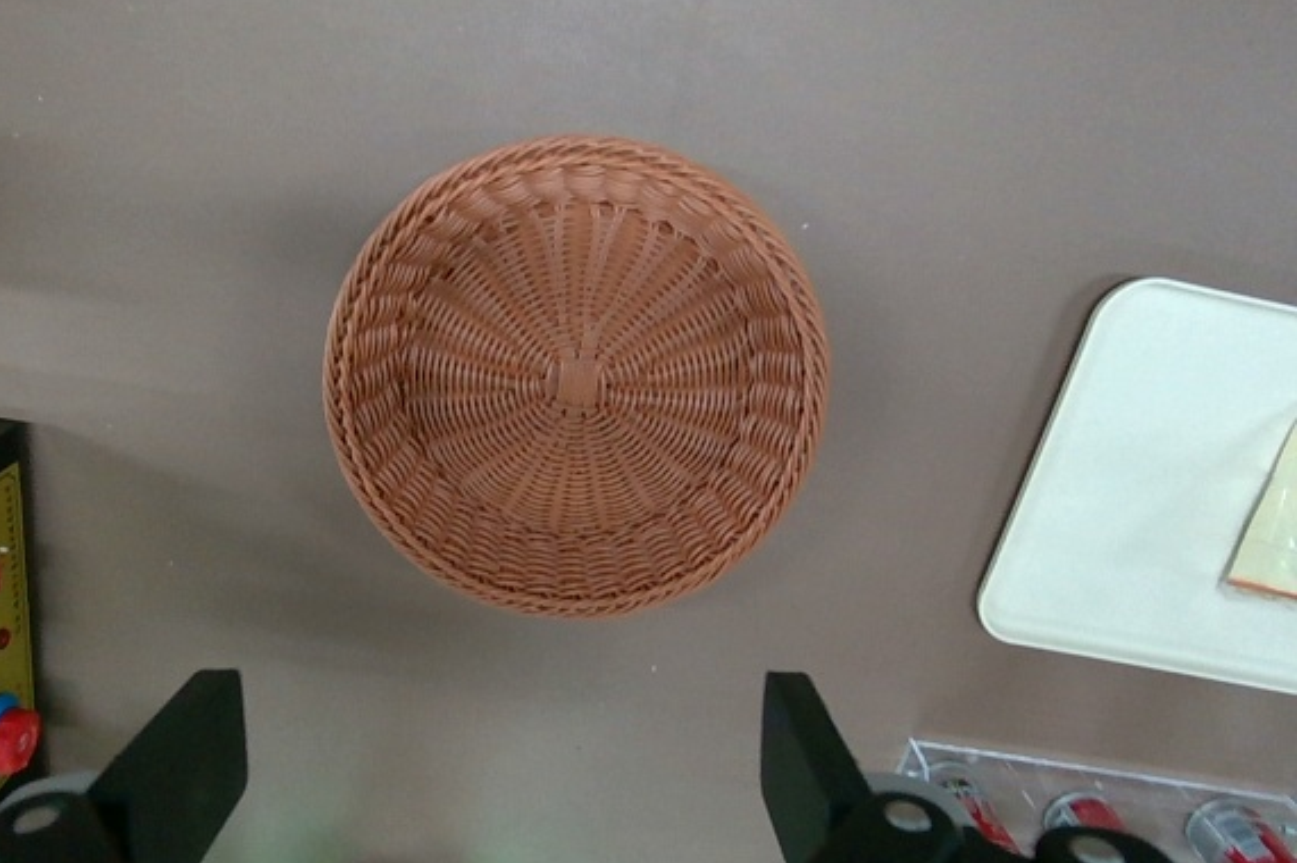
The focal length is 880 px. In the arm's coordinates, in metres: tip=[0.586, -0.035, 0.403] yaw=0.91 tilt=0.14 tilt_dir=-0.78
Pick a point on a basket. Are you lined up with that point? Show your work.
Basket: at (578, 357)
Going straight down, the gripper lands at: (563, 292)
Gap right in the picture ≈ 0.009 m
Gap up in the picture ≈ -0.041 m
Picture right, in the arm's axes = (cos(yaw), sin(yaw)) = (cos(0.91), sin(0.91)) = (0.614, 0.790)
Picture up, in the arm's axes = (-sin(yaw), cos(yaw)) = (-0.790, 0.614)
Move = gap right * picture right + gap up * picture up = 0.009 * (0.614, 0.790) + (-0.041) * (-0.790, 0.614) = (0.038, -0.018) m
New position = tip + move = (0.586, -0.035) + (0.038, -0.018) = (0.624, -0.053) m
Length of the move = sqrt(0.038^2 + (-0.018)^2) = 0.042 m
Lined up (within 0.02 m)? 0.042 >= 0.02, so no
